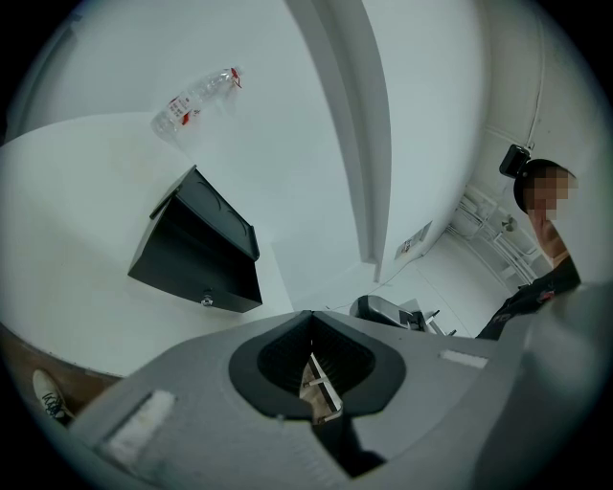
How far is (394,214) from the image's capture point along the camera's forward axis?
2.679ft

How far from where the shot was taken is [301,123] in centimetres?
45.7

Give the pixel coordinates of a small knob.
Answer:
[205, 300]

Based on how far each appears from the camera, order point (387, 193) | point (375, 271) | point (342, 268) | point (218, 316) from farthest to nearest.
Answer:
point (375, 271) > point (342, 268) > point (387, 193) > point (218, 316)

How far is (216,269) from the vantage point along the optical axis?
28.1 centimetres

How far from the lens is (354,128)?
52.6 centimetres

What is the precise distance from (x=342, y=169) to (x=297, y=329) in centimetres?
73.5

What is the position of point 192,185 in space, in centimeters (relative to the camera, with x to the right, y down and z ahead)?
(-23.0, -11.7, 23.0)

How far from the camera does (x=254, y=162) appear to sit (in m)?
0.500

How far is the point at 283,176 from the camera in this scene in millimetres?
585

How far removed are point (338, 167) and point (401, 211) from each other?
1.698 feet

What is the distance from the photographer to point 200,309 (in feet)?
0.661

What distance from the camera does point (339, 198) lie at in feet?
2.572

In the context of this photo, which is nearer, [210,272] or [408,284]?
[210,272]

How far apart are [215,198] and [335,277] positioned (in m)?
1.349

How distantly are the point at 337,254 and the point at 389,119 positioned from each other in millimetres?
956

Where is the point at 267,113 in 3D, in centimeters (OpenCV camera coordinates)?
(-14.0, -45.5, 39.2)

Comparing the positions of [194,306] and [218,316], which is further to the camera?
[218,316]
